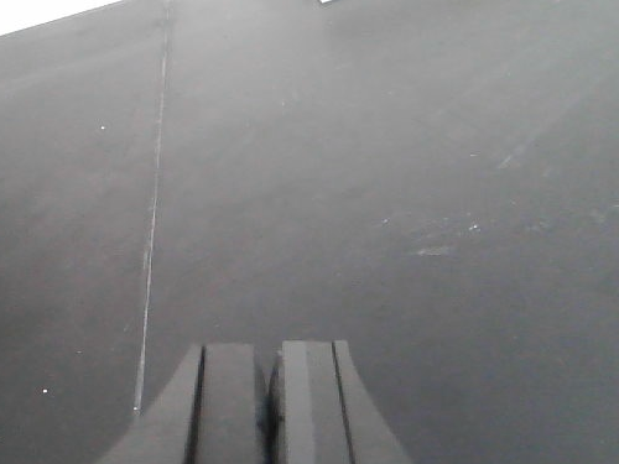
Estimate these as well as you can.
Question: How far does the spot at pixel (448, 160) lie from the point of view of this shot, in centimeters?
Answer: 35.3 cm

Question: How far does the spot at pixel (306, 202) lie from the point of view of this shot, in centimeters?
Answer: 35.3 cm

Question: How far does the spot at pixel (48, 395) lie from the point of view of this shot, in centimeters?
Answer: 28.1 cm

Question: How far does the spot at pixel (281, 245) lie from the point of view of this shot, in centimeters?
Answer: 33.0 cm

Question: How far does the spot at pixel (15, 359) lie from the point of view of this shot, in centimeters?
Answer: 30.6 cm

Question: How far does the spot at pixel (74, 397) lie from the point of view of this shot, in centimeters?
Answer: 27.6 cm

